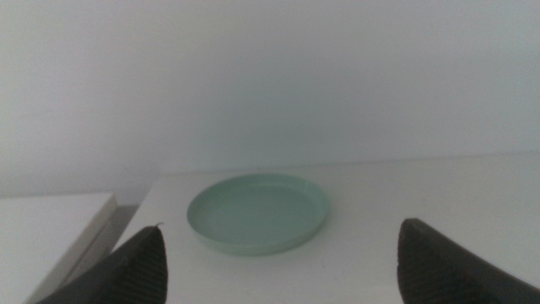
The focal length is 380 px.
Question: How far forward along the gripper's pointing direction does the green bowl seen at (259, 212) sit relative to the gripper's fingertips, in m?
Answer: approximately 0.37 meters

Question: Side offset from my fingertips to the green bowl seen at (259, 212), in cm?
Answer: 2 centimeters to the left

